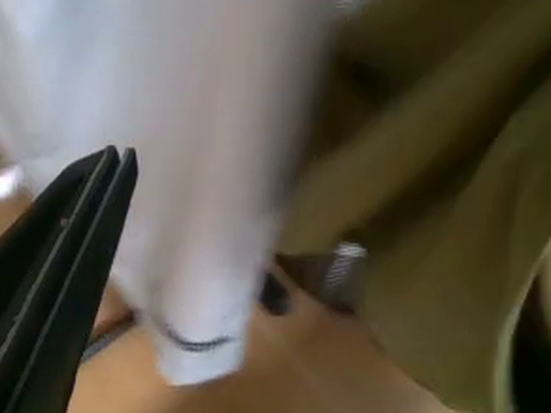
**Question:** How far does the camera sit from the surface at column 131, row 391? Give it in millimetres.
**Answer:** About 770mm

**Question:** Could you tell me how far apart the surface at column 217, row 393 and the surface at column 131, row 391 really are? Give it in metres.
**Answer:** About 0.107m

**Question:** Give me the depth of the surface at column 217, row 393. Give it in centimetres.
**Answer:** About 79.7cm

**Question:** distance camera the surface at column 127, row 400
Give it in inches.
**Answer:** About 30.0in

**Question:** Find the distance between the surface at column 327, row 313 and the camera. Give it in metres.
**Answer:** About 0.875m

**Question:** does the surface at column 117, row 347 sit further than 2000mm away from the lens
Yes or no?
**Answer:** No

